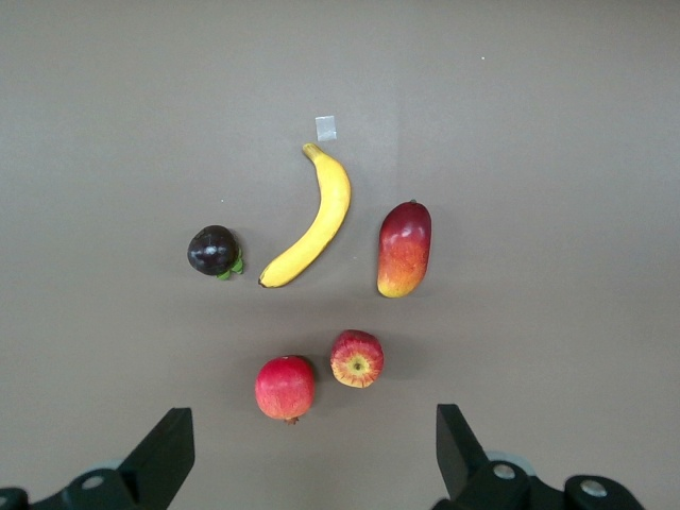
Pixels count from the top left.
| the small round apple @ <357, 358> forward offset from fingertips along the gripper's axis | 330 millimeters |
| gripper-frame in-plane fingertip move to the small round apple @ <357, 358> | 27 millimeters to the right, 87 millimeters down |
